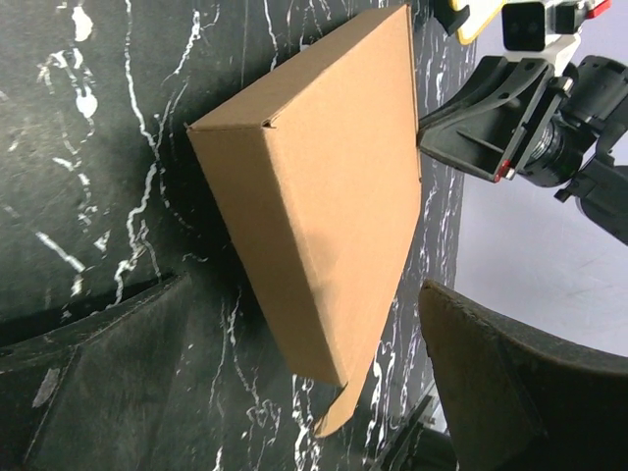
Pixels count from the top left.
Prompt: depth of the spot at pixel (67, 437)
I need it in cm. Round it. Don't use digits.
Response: Seven centimetres.

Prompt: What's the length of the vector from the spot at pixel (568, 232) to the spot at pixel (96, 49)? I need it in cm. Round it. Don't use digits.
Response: Seventy-three centimetres.

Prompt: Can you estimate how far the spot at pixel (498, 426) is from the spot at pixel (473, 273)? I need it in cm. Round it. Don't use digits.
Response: Sixty-nine centimetres.

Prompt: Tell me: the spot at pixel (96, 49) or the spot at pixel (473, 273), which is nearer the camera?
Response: The spot at pixel (96, 49).

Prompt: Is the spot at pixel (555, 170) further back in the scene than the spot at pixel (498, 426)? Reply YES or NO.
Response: YES.

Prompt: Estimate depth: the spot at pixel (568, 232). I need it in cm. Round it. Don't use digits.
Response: Sixty-four centimetres.

